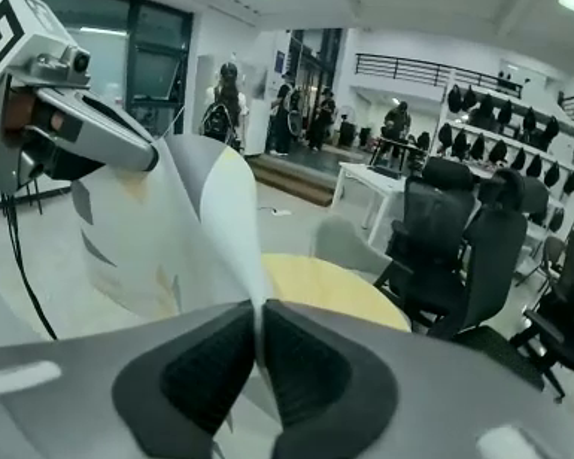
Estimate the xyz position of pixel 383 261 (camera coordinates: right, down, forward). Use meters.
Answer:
(0.462, 0.160, 1.064)

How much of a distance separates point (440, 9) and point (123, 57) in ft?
13.975

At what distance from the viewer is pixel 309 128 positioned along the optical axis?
5.486 metres

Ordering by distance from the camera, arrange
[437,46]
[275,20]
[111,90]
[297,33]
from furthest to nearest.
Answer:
1. [437,46]
2. [297,33]
3. [275,20]
4. [111,90]

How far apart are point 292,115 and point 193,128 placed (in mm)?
1910

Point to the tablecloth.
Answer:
[213, 207]

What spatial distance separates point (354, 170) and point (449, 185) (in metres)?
0.884

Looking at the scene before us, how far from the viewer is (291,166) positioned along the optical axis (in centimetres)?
385.3

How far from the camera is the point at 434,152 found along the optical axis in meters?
2.193

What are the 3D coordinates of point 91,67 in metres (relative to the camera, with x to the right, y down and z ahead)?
(-2.472, -1.983, 1.771)

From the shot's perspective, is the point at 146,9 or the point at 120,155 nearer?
the point at 120,155

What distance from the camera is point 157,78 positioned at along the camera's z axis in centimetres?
260.1

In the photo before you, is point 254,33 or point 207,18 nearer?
point 207,18

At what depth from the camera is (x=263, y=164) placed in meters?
3.804

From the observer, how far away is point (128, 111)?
7.972 ft

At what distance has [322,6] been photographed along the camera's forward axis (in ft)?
7.796

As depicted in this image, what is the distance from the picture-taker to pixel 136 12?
1.756 metres

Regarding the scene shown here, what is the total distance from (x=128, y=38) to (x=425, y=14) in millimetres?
4044
